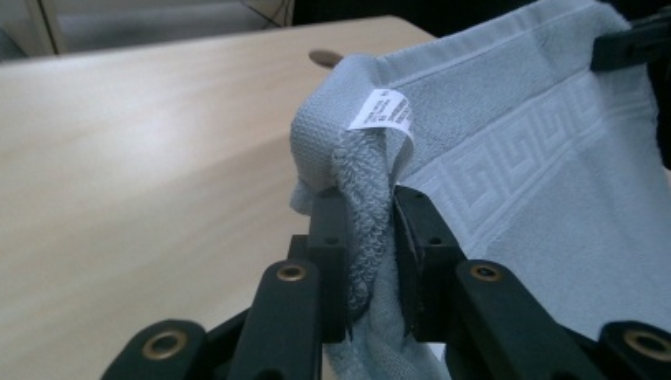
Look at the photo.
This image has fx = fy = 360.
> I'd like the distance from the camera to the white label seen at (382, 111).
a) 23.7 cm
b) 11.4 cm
b
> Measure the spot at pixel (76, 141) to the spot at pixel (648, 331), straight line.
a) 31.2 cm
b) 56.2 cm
a
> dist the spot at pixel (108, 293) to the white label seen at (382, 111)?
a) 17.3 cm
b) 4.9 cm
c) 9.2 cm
a
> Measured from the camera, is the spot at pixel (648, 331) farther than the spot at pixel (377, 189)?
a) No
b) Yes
a
